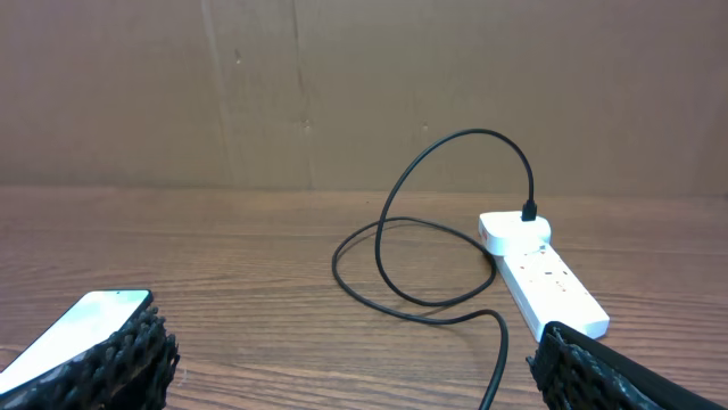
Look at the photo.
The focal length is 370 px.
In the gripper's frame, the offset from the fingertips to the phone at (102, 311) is 10 inches to the left, 7 inches down and 9 inches forward.
